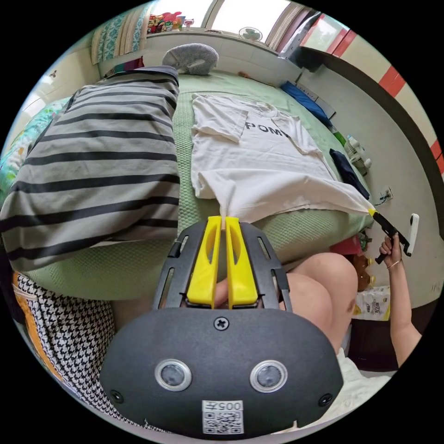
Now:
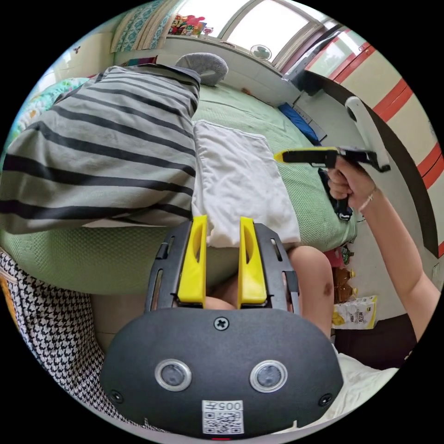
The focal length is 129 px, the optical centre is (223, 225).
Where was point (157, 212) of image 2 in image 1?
[142, 228]
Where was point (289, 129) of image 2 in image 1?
[294, 109]
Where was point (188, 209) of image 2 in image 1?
[175, 218]
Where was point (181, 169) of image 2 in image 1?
[159, 179]
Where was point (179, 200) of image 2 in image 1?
[163, 211]
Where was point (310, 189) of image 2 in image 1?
[321, 174]
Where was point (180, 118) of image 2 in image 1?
[153, 123]
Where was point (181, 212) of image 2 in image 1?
[167, 224]
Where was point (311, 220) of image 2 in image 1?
[323, 211]
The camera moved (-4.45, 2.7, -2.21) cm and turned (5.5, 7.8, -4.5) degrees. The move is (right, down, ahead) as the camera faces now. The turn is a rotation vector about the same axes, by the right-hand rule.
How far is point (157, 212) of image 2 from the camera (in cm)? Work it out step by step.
Same point in image 1: (142, 228)
Lens distortion: too large to triangulate
Depth ≈ 16.5 cm
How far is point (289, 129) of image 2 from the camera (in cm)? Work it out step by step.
Same point in image 1: (294, 109)
Lens distortion: too large to triangulate
Depth ≈ 77.4 cm
